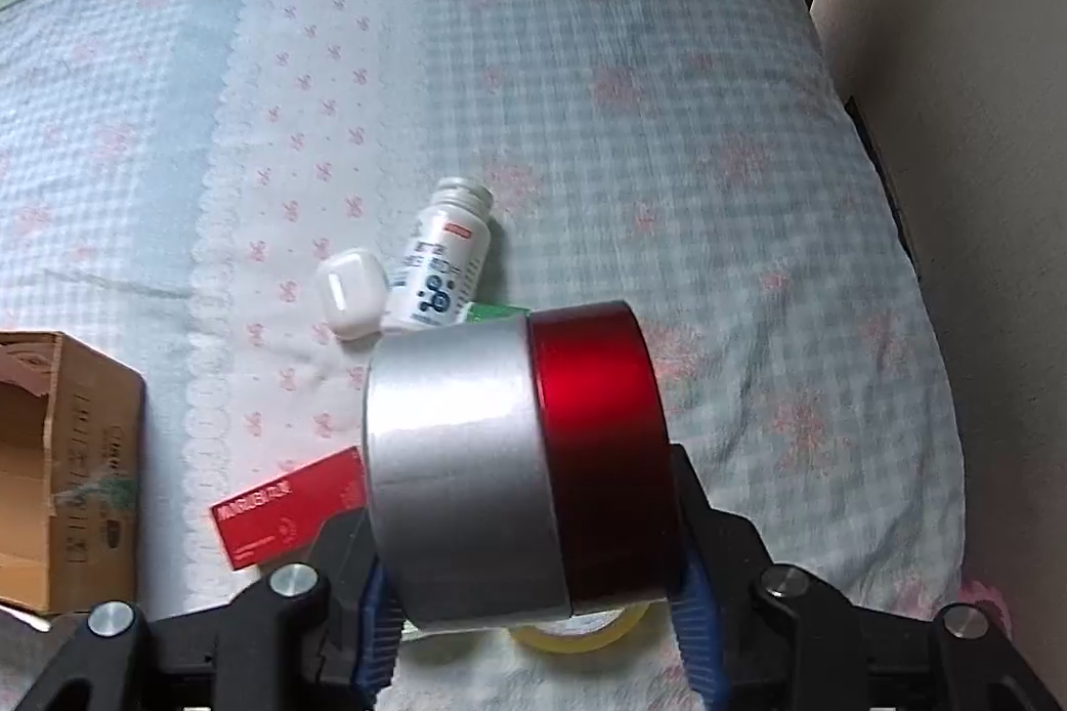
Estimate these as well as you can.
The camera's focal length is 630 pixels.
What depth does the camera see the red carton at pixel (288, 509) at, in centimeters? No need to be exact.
32 centimeters
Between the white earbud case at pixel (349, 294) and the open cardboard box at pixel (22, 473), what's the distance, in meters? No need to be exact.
0.31 meters
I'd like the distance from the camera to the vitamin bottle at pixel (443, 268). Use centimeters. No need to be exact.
36 centimeters
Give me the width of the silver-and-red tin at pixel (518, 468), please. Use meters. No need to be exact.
0.04 meters
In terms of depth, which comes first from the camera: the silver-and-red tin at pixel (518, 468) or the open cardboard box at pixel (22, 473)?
the silver-and-red tin
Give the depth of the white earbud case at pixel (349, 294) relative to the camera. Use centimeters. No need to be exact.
38 centimeters
